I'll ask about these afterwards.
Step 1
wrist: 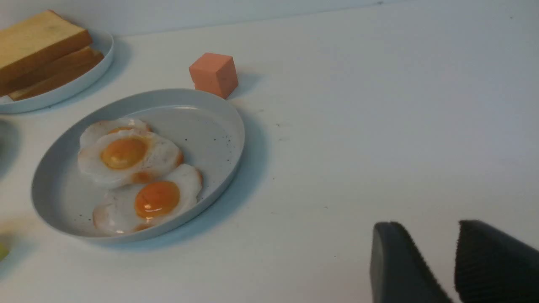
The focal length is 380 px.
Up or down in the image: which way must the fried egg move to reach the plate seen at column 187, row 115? up
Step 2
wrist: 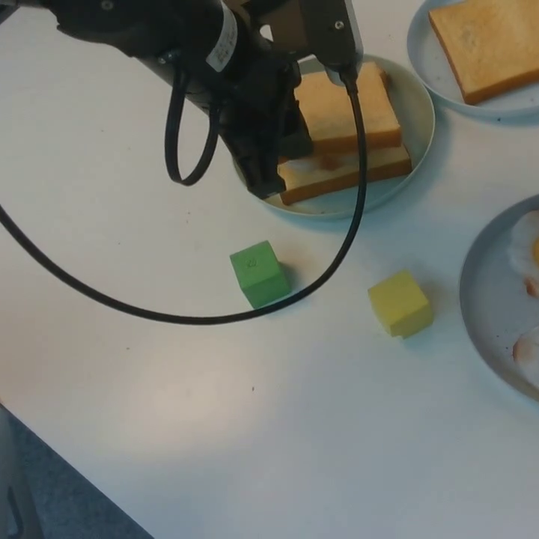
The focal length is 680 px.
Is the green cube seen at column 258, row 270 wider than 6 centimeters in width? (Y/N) N
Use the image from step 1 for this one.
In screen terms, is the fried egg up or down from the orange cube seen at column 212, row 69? down
